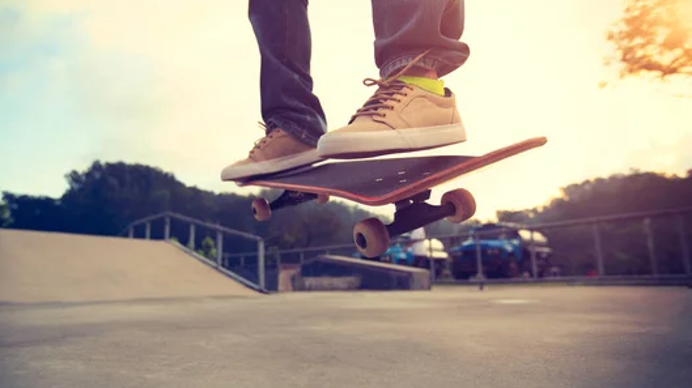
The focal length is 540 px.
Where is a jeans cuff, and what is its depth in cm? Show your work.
Position in the image: (406, 60)
Opposite edges: (381, 68), (441, 62)
Apparent size = √((441 − 381)² + (68 − 62)²) = 60 px
Physical size ≈ 11.7 cm
Distance from the camera = focal length × physical size / apparent size = 540 × 11.7 / 60 = 105.3 cm
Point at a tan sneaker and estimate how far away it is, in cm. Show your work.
Position in the image: (397, 123)
Opposite edges: (319, 140), (457, 109)
Apparent size = √((457 − 319)² + (140 − 109)²) = 141 px
Physical size ≈ 26.3 cm
Distance from the camera = focal length × physical size / apparent size = 540 × 26.3 / 141 = 100.7 cm
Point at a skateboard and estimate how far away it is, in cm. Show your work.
Position in the image: (383, 190)
Opposite edges: (253, 203), (546, 140)
Apparent size = √((546 − 253)² + (203 − 140)²) = 300 px
Physical size ≈ 58.4 cm
Distance from the camera = focal length × physical size / apparent size = 540 × 58.4 / 300 = 105.1 cm
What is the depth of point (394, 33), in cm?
101.6
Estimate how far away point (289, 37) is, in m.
1.253
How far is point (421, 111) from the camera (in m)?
1.022
